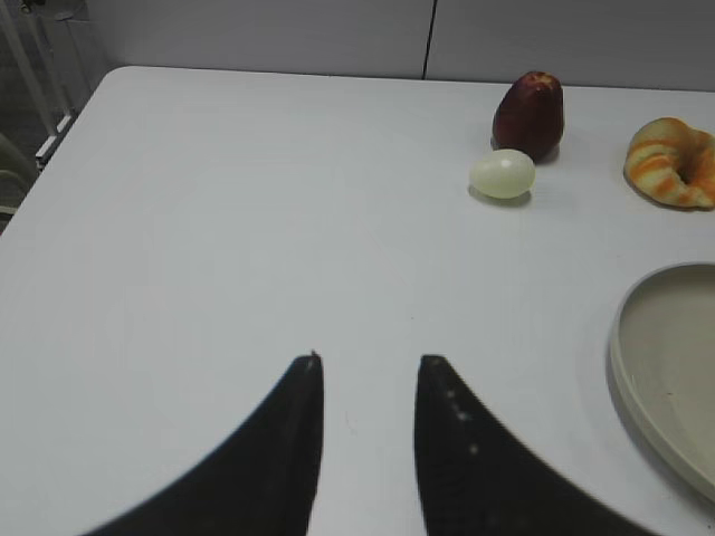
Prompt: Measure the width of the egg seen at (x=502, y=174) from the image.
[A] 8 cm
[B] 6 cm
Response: [B] 6 cm

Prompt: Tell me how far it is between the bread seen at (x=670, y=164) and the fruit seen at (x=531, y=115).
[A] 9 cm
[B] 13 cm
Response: [B] 13 cm

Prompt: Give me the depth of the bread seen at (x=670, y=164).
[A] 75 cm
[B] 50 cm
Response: [B] 50 cm

